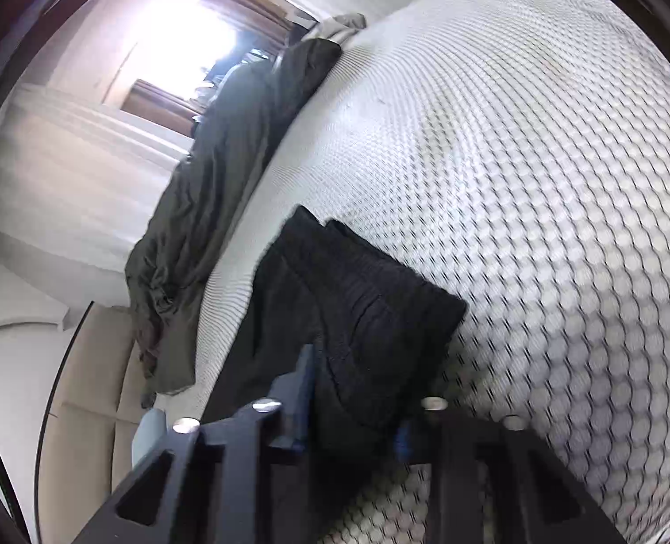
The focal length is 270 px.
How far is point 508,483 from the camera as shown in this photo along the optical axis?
1.61 inches

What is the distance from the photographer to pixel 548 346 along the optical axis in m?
0.072

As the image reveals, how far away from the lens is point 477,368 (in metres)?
0.093

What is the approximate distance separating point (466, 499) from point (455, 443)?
0.019 meters

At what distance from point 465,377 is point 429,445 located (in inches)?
1.71

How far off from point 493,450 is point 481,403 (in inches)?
1.41

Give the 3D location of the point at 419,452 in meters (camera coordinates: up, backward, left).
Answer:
(-0.051, -0.062, -0.024)

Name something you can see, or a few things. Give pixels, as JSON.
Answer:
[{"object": "pants", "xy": [371, 300]}, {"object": "duvet", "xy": [213, 194]}]

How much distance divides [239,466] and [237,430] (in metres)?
0.014

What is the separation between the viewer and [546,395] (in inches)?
2.61

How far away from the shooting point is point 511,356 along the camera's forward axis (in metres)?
0.083

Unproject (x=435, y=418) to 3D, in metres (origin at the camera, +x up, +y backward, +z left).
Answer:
(-0.043, -0.068, -0.030)

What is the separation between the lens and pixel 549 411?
0.206ft

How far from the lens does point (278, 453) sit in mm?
60

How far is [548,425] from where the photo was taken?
6.1 centimetres
